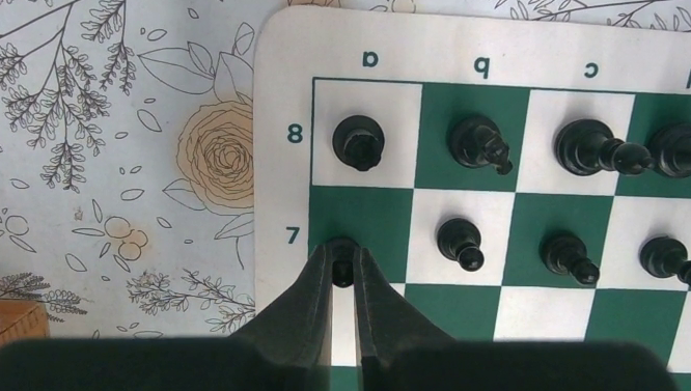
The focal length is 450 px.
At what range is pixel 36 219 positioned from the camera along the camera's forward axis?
164 mm

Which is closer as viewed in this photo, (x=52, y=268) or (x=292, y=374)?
(x=292, y=374)

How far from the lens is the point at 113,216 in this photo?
0.163 meters

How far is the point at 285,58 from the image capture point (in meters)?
0.148

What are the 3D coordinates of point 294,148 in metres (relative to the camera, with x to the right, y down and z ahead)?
(-0.018, -0.016, 0.156)

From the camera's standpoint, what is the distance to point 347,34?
0.147 metres

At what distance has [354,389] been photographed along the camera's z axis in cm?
17.9

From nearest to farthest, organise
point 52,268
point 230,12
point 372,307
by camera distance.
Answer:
point 372,307 < point 230,12 < point 52,268

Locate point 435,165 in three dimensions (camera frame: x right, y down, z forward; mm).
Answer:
(32, -11, 157)

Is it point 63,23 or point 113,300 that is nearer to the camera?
point 63,23

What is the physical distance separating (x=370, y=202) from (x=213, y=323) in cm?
7.8

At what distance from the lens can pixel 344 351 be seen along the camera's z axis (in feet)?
0.574

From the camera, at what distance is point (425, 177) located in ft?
0.520

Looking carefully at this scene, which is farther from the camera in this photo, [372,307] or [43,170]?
[43,170]

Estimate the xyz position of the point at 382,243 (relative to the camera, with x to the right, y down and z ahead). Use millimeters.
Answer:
(14, 18, 164)

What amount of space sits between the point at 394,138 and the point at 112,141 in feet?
0.323

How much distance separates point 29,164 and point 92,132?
0.027 metres

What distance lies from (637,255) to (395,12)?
12.7 cm

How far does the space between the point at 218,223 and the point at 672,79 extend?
0.549ft

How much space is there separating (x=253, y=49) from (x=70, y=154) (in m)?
0.075

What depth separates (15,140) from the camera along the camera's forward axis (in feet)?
0.513

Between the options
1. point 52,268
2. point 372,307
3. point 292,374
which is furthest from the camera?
point 52,268

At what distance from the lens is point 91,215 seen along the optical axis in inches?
6.43
